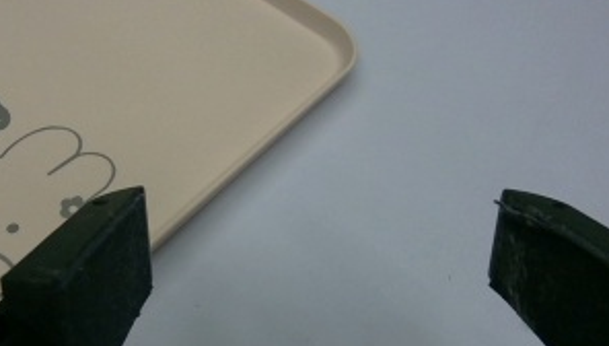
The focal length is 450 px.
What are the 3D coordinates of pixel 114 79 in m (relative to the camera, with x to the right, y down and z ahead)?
(-0.099, -0.049, 0.229)

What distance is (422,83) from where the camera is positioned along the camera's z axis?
0.28m

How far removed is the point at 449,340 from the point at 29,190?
188mm

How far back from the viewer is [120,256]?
0.08 meters

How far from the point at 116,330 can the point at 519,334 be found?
0.18 m

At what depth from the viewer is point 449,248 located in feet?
0.70

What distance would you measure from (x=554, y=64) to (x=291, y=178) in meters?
0.22

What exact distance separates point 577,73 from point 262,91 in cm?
22.6

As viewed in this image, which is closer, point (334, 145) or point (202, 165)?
point (202, 165)

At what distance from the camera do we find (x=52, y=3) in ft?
0.83

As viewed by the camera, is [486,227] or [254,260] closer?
[254,260]

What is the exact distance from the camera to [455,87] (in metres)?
0.28

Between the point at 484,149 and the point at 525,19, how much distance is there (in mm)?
152

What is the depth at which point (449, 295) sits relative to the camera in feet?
0.65

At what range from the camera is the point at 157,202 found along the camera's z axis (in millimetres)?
193

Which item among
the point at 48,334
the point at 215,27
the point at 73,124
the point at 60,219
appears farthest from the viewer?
the point at 215,27

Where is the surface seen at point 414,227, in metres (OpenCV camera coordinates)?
(0.052, 0.026, 0.216)

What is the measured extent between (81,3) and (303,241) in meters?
0.19

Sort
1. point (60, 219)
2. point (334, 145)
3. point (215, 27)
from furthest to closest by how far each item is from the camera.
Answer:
point (215, 27), point (334, 145), point (60, 219)

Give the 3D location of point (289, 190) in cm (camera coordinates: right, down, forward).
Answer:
(-0.8, 0.8, 21.3)

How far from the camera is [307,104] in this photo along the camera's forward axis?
237 mm

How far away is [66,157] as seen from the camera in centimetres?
19.7
